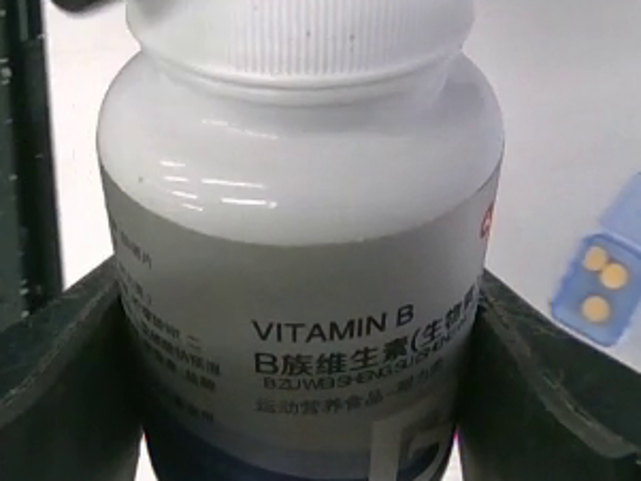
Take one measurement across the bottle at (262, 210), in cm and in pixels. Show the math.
Real span: about 4.4 cm
Endpoints: (107, 210), (490, 210)
Span in the image = 490 - 107 = 383 px
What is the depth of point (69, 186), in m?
0.378
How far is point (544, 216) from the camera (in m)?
0.344
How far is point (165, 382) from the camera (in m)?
0.106
